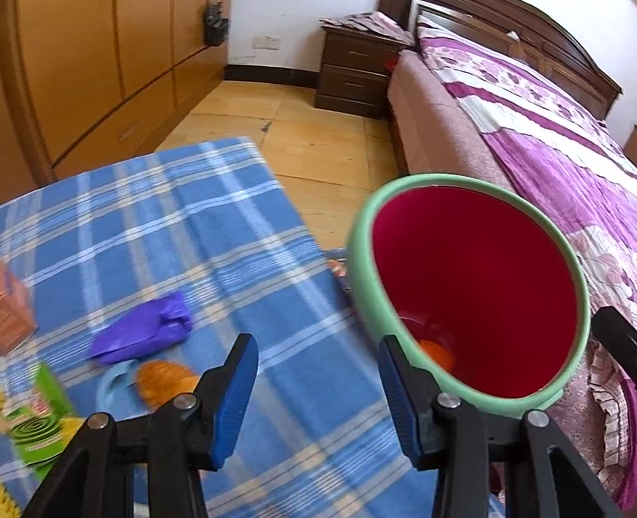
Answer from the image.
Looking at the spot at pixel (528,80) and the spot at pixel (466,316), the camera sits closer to the spot at pixel (466,316).
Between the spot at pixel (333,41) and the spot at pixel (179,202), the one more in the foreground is the spot at pixel (179,202).
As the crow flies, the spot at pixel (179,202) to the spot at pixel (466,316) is 0.4 m.
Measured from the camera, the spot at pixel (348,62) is 1.4 m away.
